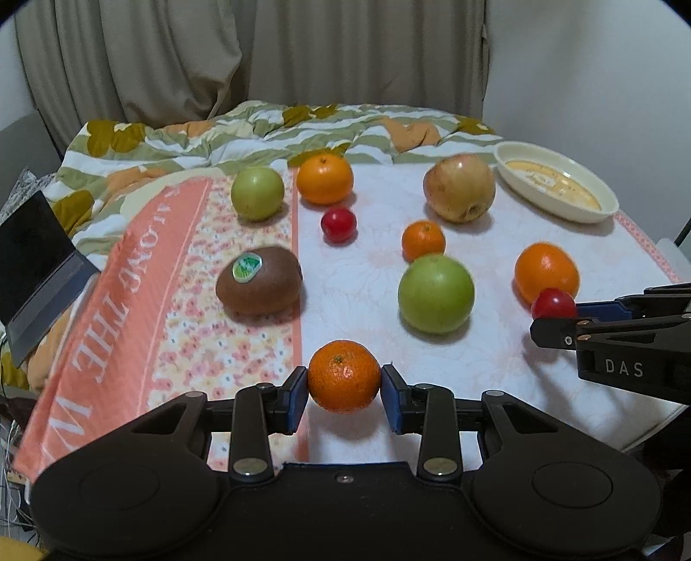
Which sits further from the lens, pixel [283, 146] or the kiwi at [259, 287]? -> Pixel [283, 146] is further.
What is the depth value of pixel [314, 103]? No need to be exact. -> Roughly 1300 mm from the viewpoint.
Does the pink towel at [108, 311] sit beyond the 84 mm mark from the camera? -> yes
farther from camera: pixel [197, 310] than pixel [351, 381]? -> yes
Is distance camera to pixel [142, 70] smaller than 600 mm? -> no
